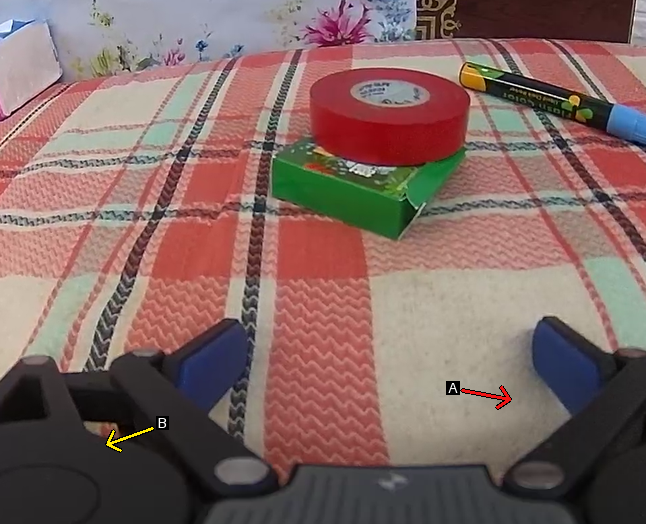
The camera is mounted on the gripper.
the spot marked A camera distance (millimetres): 134
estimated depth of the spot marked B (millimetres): 68
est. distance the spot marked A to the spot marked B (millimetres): 108
